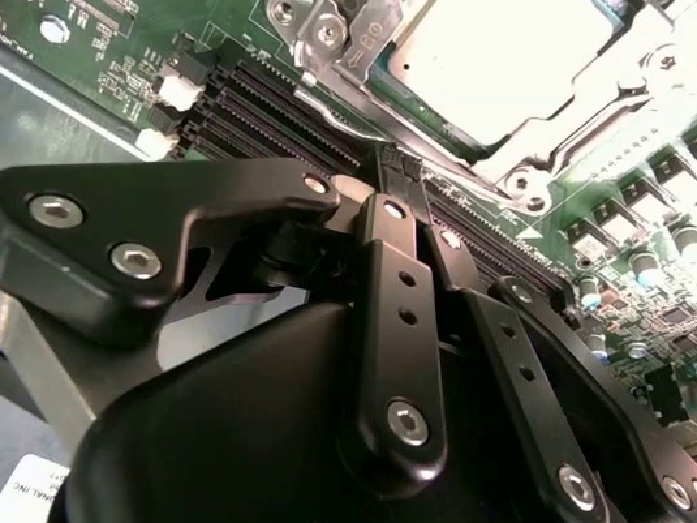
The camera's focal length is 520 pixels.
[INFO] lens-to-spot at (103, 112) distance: 170 millimeters
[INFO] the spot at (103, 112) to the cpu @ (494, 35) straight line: 124 millimeters
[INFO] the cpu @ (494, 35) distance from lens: 128 millimeters
